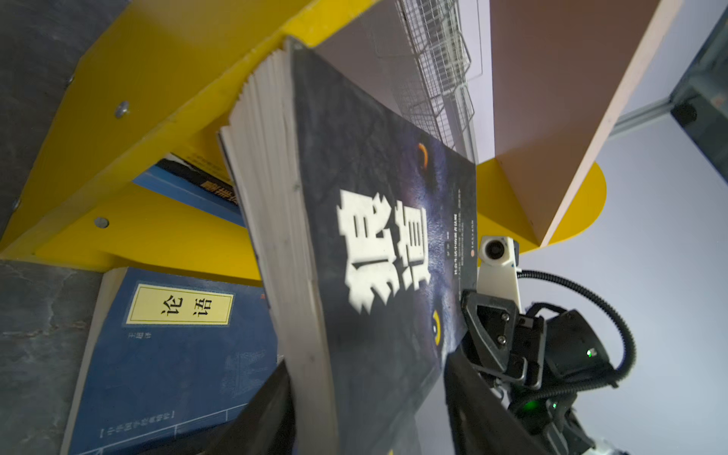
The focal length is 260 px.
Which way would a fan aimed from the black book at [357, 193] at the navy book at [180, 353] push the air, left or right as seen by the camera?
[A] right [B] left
B
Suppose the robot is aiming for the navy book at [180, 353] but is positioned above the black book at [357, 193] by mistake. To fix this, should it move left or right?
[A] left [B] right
A
